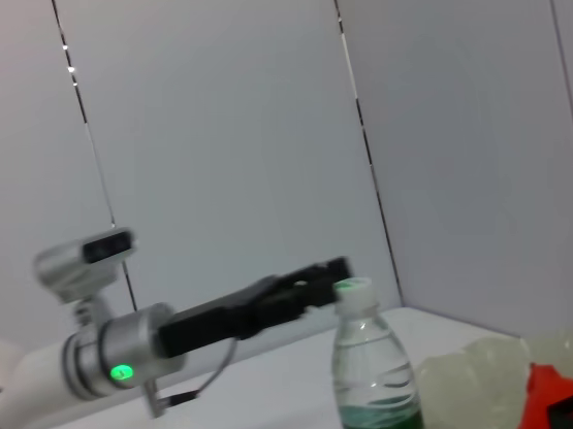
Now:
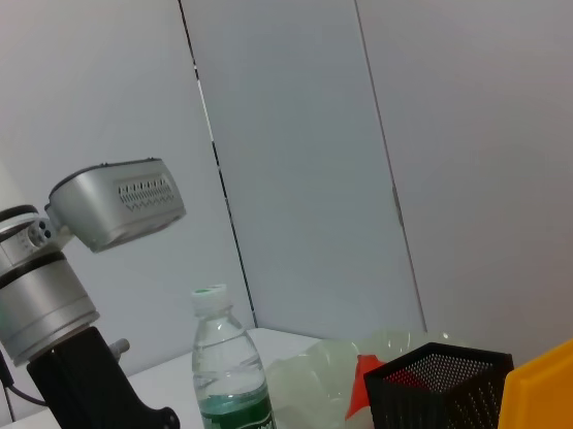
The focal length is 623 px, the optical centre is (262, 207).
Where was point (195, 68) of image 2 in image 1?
[340, 21]
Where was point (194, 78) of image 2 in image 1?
[338, 32]
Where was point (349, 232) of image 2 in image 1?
[518, 208]
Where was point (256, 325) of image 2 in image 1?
[402, 303]
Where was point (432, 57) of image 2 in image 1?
out of view
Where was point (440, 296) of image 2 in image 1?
out of view
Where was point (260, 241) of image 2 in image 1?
[409, 213]
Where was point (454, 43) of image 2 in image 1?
out of view
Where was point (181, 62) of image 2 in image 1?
[323, 15]
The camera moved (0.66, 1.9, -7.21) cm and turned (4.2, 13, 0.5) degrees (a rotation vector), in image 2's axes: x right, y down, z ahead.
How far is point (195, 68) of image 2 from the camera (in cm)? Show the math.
Same point in image 1: (340, 21)
Lens distortion: small
Corrected for the turn = (340, 21) rotated by (-4.2, -13, -0.5) degrees = (196, 70)
Parallax in y = 70 - 68 = 2 px, too small to triangulate
Depth by eye ≈ 104.8 cm
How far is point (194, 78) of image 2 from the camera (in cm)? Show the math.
Same point in image 1: (338, 32)
Lens distortion: small
Corrected for the turn = (338, 32) rotated by (-4.2, -13, -0.5) degrees = (195, 81)
Parallax in y = 81 - 78 = 3 px, too small to triangulate
Depth by eye ≈ 104.7 cm
